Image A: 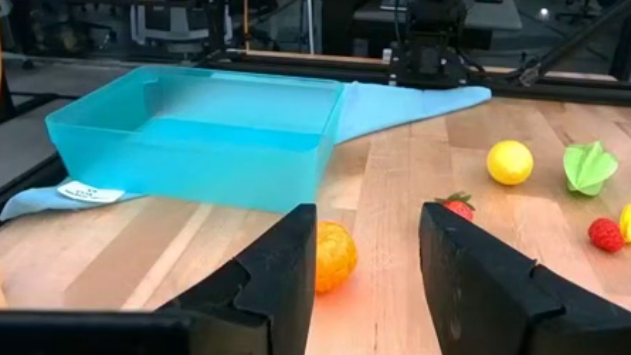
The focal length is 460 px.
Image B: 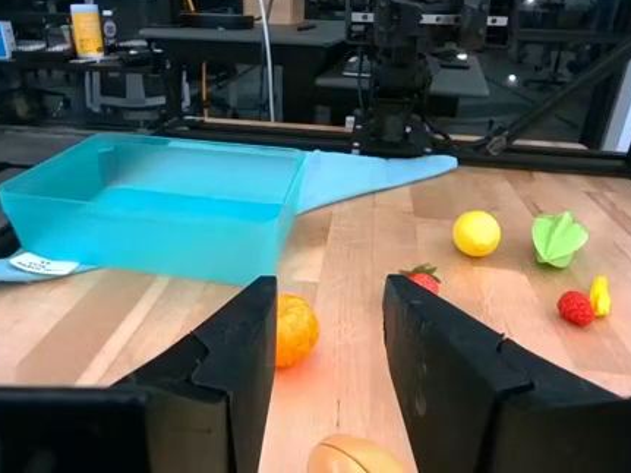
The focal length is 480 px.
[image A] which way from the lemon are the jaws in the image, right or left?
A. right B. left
B
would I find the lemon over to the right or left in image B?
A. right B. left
A
